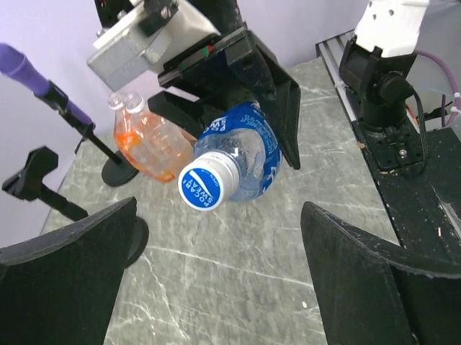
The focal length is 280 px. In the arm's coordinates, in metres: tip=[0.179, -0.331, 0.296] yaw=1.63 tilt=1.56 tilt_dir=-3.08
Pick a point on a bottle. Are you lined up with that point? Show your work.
Bottle: pixel (238, 152)
Where the gripper would land if lowered straight down: (315, 318)
Error right in the image ≈ 0.006 m (measured parallel to the ground, though from here the point appears left of the landing spot)
Error up in the image ≈ 0.049 m
Image right, in the arm's axes = (cos(yaw), sin(yaw)) = (cos(1.63), sin(1.63)) = (-0.059, 0.998)
Image up, in the arm's axes = (-sin(yaw), cos(yaw)) = (-0.998, -0.059)
Move = error right × image right + error up × image up = 0.006 × (-0.059, 0.998) + 0.049 × (-0.998, -0.059) = (-0.049, 0.003) m
Goal = tip + move = (0.179, -0.331) + (-0.049, 0.003) = (0.130, -0.328) m
Length of the move = √((-0.049)² + 0.003²) = 0.049 m
Lined up (within 0.02 m)? 0.049 ≥ 0.02, so no
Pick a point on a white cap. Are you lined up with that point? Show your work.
White cap: pixel (210, 180)
Where the gripper would land if lowered straight down: (315, 318)
Error right in the image ≈ -0.003 m
Error up in the image ≈ 0.016 m
Image right, in the arm's axes = (cos(yaw), sin(yaw)) = (cos(1.63), sin(1.63)) = (-0.059, 0.998)
Image up, in the arm's axes = (-sin(yaw), cos(yaw)) = (-0.998, -0.059)
Move = error right × image right + error up × image up = -0.003 × (-0.059, 0.998) + 0.016 × (-0.998, -0.059) = (-0.016, -0.004) m
Goal = tip + move = (0.179, -0.331) + (-0.016, -0.004) = (0.163, -0.335) m
Length of the move = √((-0.016)² + (-0.004)²) = 0.016 m
Lined up (within 0.02 m)? 0.016 < 0.02, so yes
